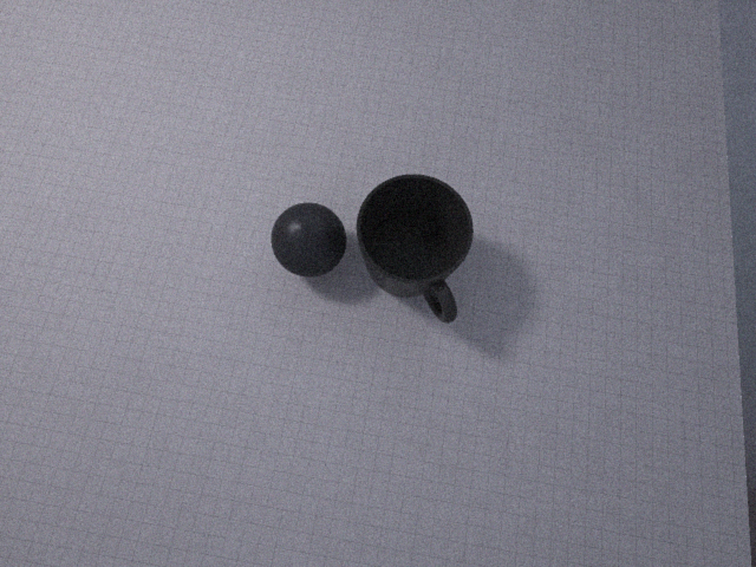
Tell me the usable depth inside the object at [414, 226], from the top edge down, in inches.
2 inches.
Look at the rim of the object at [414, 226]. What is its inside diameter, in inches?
3 inches.
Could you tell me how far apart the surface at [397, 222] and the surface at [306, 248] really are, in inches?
4 inches.
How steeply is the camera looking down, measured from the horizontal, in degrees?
76°.
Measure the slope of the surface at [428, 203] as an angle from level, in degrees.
86°.
